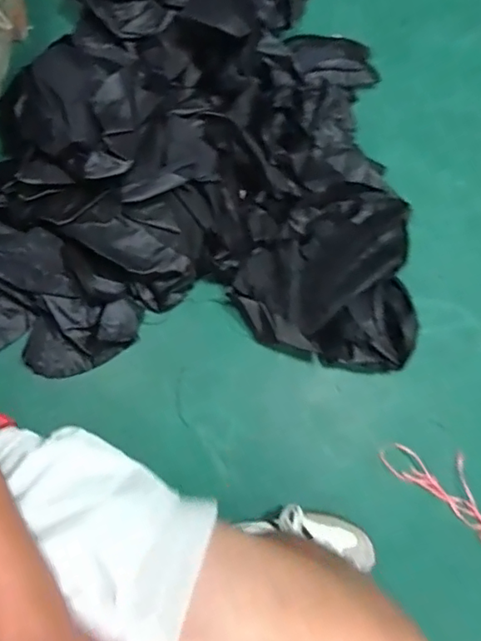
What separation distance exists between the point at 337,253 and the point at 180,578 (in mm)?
695

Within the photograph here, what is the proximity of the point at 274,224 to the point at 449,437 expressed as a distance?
47.3cm

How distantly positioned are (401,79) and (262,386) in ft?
2.370

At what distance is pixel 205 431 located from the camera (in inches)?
37.98

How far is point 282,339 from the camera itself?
3.186 feet

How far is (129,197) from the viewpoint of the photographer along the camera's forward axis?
2.929ft

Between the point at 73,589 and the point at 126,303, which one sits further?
the point at 126,303

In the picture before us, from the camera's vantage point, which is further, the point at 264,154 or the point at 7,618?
the point at 264,154

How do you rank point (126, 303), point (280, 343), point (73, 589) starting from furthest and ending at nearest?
point (280, 343)
point (126, 303)
point (73, 589)

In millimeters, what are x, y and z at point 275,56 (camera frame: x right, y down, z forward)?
(60, -512, 1024)

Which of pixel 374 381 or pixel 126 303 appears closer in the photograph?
pixel 126 303

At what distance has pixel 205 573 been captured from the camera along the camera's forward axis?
431 mm

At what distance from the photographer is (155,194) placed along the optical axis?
92.2cm

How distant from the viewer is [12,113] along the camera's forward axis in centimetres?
94.3

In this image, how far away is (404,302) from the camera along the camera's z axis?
0.995 metres

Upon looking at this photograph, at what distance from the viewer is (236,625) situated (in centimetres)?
40.8

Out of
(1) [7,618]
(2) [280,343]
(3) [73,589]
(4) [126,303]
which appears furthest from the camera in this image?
(2) [280,343]

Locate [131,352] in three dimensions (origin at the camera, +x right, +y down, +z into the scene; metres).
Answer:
(-0.195, 0.052, 0.935)

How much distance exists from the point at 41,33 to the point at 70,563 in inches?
41.49

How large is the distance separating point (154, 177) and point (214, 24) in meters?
0.296

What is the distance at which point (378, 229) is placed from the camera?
0.983 metres

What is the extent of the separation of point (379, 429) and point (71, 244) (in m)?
0.621

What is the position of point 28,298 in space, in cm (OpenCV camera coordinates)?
(-36.4, -4.1, 87.7)
